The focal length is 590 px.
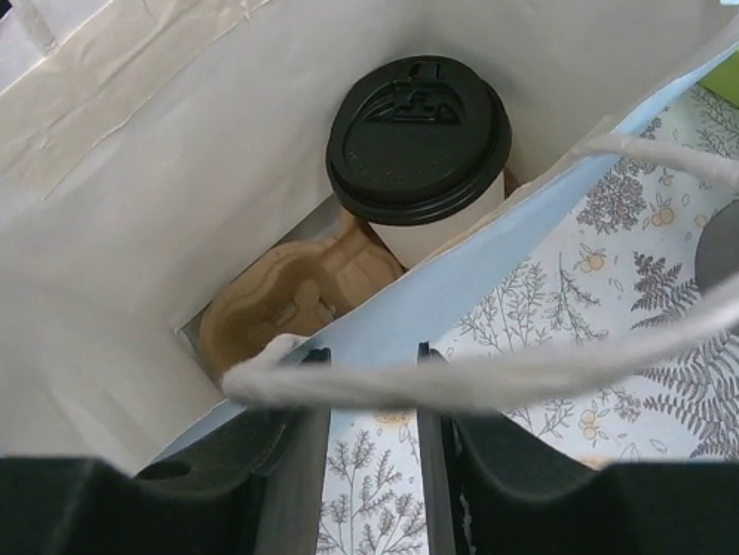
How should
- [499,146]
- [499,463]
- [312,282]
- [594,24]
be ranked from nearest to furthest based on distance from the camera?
[499,463] < [594,24] < [499,146] < [312,282]

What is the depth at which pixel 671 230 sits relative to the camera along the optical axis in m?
0.40

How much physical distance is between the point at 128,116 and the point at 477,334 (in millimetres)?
263

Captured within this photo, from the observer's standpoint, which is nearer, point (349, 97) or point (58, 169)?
point (58, 169)

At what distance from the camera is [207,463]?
0.08 metres

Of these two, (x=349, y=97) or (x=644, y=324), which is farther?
(x=644, y=324)

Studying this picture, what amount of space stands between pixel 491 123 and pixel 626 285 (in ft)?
0.64

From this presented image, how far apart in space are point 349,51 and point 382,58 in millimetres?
21

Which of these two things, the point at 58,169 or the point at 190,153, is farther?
the point at 190,153

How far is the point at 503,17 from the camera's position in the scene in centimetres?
23.0

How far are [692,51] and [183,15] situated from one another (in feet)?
0.52

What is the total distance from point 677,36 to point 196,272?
24.4 cm

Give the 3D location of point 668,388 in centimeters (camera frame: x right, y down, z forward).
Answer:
(20.1, 7.4, 38.4)

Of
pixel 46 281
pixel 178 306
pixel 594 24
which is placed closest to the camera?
pixel 594 24

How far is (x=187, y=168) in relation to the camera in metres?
0.25

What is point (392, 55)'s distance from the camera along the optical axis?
0.28 m

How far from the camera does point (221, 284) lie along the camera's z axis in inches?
13.63

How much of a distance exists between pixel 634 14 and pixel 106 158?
0.19 metres

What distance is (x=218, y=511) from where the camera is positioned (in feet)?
0.16

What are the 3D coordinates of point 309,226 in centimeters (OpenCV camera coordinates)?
(-3.7, -3.2, 36.7)

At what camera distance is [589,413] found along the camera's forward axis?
0.39m

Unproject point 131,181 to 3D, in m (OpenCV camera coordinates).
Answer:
(-0.094, -0.038, 0.233)

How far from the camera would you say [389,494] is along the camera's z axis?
0.38 metres
